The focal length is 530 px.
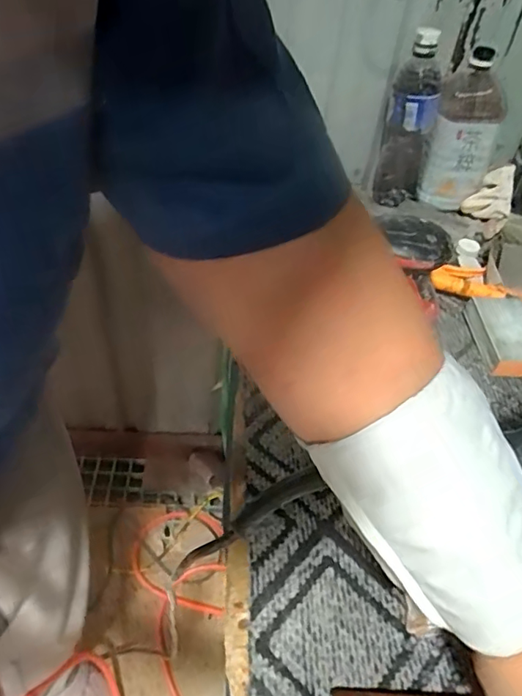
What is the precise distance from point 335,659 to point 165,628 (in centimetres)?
89.6

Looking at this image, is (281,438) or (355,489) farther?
(281,438)

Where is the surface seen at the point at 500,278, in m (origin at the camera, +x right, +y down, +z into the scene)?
(0.290, -0.084, 0.644)

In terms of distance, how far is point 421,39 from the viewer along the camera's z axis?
669 millimetres

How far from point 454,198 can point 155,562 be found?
94.8cm

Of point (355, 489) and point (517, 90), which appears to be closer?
point (355, 489)

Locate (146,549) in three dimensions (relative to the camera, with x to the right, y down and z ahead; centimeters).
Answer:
(-25.7, 45.2, 119.0)

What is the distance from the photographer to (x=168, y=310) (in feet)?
3.534

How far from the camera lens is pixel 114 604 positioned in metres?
1.127

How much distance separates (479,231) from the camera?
0.775m

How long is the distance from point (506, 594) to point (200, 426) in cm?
116.9

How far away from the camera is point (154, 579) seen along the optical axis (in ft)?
3.772

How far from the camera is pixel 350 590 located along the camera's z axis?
1.300ft

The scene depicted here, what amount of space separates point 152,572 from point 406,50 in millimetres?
1082

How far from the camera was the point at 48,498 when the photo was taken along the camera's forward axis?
514mm

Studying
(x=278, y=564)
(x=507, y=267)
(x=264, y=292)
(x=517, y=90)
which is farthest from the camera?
(x=517, y=90)

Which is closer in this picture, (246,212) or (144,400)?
(246,212)

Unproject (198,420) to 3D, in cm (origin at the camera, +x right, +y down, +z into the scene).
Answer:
(-16.0, 18.7, 136.0)

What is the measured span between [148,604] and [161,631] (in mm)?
66

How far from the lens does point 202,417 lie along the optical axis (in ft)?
4.429

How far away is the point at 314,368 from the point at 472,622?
0.144m

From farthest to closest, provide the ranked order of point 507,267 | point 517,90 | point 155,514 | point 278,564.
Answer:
point 155,514
point 517,90
point 507,267
point 278,564

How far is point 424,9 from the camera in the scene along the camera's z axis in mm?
686
